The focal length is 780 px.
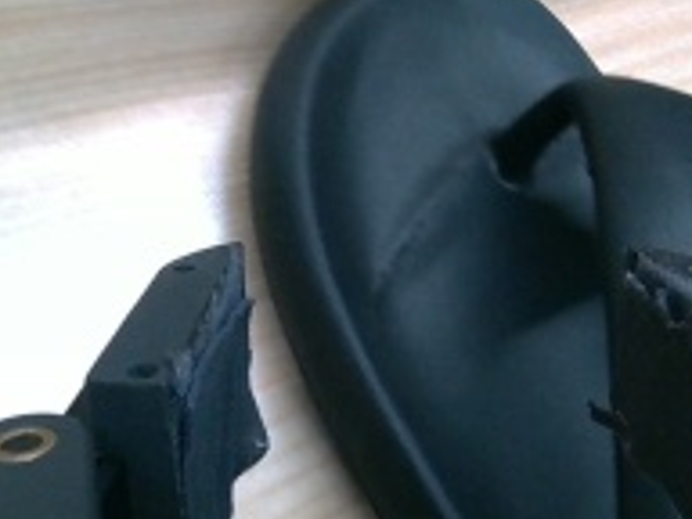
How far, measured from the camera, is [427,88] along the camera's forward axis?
0.609 ft

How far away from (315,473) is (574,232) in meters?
0.086

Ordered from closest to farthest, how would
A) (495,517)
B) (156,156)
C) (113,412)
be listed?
(113,412) → (495,517) → (156,156)

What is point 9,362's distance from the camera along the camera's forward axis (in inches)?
5.75

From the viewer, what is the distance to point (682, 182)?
0.483 feet

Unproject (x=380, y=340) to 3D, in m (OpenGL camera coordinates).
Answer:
(0.007, -0.016, -0.156)

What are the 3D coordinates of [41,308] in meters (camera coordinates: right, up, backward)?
(-0.059, -0.010, -0.152)

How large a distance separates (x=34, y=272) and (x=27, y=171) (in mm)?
22

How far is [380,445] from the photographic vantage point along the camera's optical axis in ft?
0.487

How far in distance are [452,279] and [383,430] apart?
4.1 centimetres

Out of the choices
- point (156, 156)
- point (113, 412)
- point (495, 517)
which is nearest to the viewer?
point (113, 412)

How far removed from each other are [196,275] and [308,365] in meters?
0.069

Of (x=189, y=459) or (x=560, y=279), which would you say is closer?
(x=189, y=459)

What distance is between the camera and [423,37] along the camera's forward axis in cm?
18.9

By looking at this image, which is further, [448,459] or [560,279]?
[560,279]

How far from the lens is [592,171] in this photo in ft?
0.497

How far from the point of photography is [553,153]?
189mm

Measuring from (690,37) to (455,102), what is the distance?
121 mm

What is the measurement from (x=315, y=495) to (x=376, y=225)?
0.192ft

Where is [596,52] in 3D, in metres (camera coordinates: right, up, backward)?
(0.077, 0.063, -0.241)

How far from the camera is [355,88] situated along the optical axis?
0.578 ft

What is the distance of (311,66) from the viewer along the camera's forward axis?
0.173 meters

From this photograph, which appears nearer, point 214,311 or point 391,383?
point 214,311
